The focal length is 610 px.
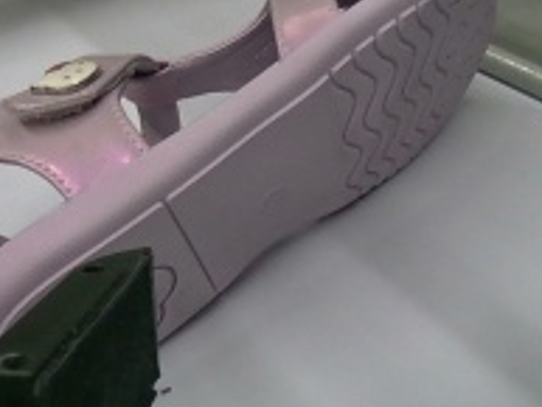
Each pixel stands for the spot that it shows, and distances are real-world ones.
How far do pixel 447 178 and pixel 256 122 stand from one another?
0.085 m

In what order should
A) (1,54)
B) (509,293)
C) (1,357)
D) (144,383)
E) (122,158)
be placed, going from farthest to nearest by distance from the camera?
(1,54)
(509,293)
(122,158)
(144,383)
(1,357)

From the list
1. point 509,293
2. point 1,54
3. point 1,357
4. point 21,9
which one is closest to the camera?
point 1,357

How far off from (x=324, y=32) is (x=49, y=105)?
0.218 feet

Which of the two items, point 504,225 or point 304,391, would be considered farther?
point 504,225

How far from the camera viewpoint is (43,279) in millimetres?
130

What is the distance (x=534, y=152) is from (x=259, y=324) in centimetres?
11.0

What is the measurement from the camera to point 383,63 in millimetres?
156

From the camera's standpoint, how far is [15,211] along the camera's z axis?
22.2cm

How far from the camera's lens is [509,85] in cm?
23.0

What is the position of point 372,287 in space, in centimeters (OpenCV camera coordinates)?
(3.0, 2.5, 17.5)

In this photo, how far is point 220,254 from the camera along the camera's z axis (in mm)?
160

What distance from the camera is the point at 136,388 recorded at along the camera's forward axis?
88 mm

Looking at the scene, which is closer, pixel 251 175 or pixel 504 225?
pixel 251 175

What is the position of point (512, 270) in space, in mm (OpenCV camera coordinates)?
(70, 19, 170)

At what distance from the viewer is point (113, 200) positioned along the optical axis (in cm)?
13.4

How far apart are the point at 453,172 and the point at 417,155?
1.5cm

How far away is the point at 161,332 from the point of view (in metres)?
0.165

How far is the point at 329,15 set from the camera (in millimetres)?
151

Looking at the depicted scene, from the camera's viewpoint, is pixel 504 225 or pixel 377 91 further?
pixel 504 225

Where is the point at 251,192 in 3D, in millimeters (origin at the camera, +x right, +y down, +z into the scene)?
(-4, -3, 153)

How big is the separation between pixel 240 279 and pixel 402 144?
6.5 centimetres

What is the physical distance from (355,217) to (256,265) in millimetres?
35
